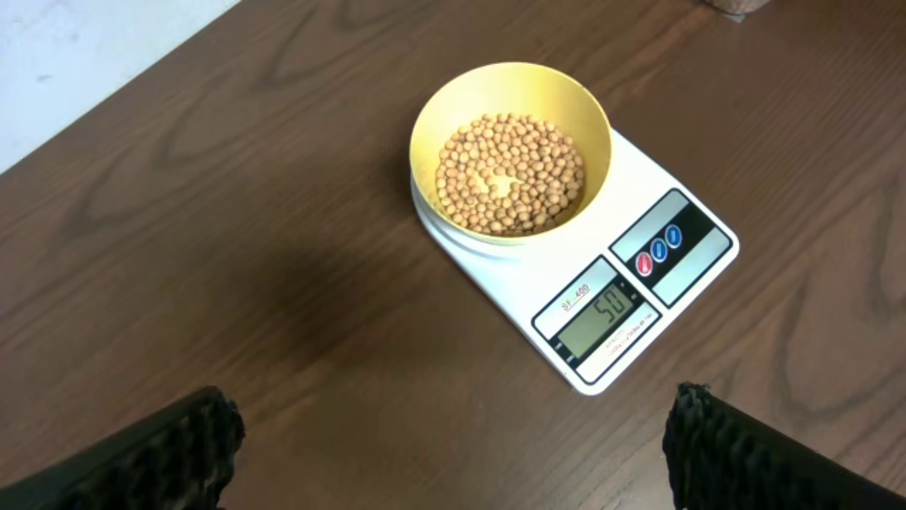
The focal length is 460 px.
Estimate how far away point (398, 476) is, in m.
0.29
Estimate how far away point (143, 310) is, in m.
0.35
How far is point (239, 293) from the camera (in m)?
0.34
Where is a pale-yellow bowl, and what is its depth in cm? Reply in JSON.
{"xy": [511, 87], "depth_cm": 30.8}
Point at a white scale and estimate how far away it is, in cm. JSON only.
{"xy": [592, 291], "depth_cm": 30.1}
